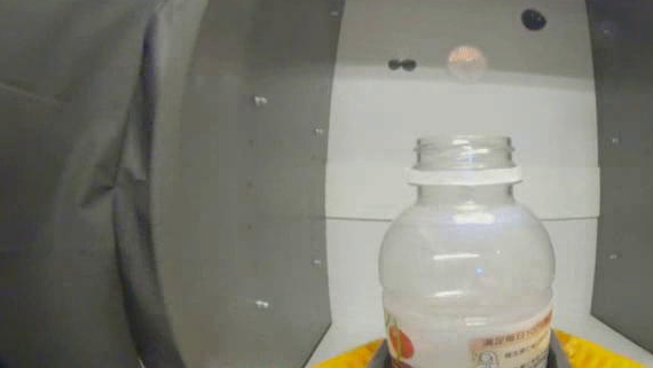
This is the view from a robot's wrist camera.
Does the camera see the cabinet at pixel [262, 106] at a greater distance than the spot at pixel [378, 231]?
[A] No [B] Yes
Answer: [A]
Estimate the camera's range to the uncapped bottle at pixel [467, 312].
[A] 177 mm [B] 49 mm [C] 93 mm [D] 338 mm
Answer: [C]
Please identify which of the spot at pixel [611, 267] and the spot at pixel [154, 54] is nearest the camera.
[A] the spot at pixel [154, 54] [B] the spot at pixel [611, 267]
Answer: [B]
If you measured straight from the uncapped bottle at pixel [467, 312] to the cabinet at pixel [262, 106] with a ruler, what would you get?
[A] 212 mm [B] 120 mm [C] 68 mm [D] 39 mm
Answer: [A]
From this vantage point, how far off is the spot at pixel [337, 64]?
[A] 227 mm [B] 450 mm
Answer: [B]
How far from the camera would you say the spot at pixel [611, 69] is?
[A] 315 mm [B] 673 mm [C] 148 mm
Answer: [A]
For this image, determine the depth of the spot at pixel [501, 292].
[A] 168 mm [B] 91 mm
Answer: [B]
